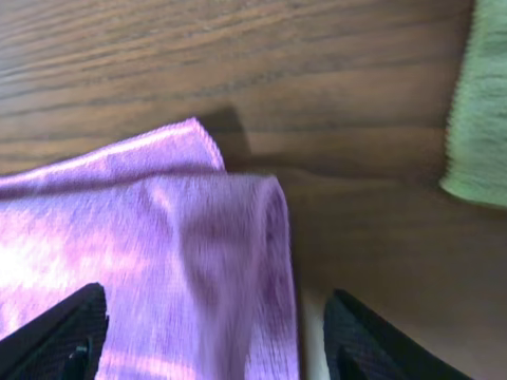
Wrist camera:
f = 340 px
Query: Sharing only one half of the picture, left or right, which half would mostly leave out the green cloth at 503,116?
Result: left
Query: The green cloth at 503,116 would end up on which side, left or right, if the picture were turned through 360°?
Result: right
